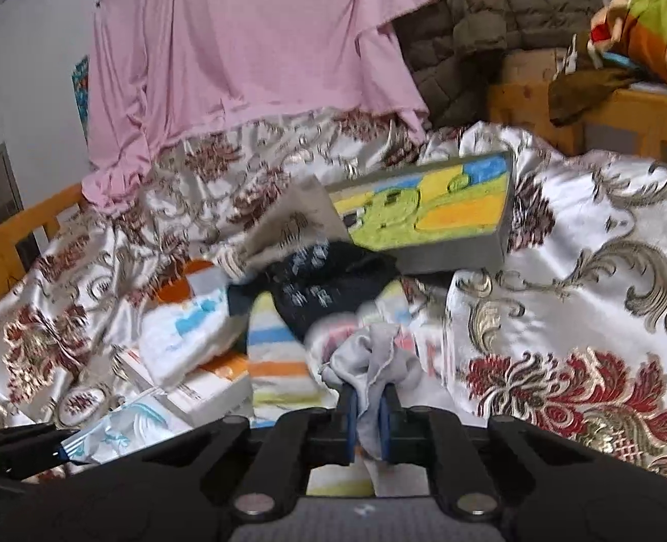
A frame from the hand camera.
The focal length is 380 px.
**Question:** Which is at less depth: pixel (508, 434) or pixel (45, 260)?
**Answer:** Pixel (508, 434) is the nearer one.

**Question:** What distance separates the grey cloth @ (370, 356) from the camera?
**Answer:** 13.7 cm, roughly.

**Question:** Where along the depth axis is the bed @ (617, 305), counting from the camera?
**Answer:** 23.8 cm or so.

